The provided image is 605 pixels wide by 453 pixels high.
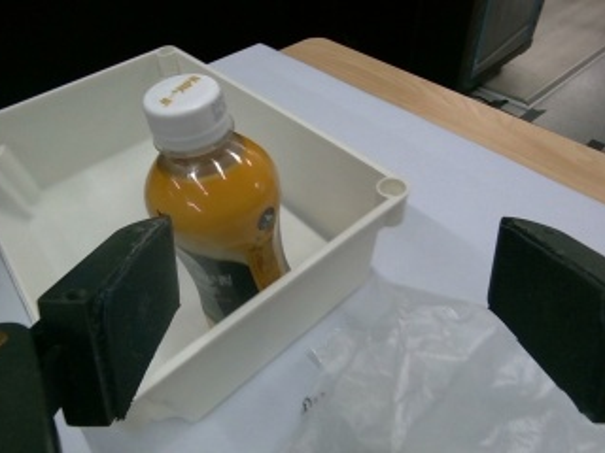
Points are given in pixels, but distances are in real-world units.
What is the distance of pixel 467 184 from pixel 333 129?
146mm

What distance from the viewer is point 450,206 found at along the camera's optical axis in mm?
333

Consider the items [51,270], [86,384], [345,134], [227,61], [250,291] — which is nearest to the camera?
[86,384]

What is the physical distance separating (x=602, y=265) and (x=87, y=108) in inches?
15.71

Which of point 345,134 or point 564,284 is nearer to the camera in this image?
point 564,284

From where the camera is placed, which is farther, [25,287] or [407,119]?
[407,119]

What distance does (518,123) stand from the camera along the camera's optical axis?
43.2 centimetres

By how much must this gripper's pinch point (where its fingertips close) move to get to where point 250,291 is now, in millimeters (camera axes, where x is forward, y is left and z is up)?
(93, 37, -24)

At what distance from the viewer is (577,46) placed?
6.143ft

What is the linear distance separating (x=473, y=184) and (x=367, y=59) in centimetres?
29.3

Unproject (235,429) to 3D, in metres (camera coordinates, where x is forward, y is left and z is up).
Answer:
(0.228, 0.037, -0.113)

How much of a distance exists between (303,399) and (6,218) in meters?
0.281

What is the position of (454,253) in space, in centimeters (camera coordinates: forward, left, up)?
(30.0, -11.3, -2.0)

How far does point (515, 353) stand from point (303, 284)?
13.2cm

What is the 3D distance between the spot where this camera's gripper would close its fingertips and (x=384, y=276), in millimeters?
189

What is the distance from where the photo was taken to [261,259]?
0.195m

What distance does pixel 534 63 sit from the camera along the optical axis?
5.852 feet

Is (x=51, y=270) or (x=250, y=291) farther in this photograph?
(x=51, y=270)

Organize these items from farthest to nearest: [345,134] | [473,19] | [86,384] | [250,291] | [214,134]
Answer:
1. [473,19]
2. [345,134]
3. [250,291]
4. [214,134]
5. [86,384]

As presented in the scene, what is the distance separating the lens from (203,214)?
16.3 centimetres

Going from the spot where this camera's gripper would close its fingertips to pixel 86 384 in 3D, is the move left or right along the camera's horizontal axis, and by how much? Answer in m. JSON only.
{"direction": "left", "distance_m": 0.047}

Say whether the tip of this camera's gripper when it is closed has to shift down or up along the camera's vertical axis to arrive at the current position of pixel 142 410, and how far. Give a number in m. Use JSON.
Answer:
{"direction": "down", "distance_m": 0.070}

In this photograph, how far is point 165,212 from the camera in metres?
0.166

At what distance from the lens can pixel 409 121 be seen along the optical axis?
0.416 m

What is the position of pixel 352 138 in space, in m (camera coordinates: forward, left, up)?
(0.406, -0.050, 0.087)

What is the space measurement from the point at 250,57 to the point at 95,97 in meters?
0.252

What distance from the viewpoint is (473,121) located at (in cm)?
44.2
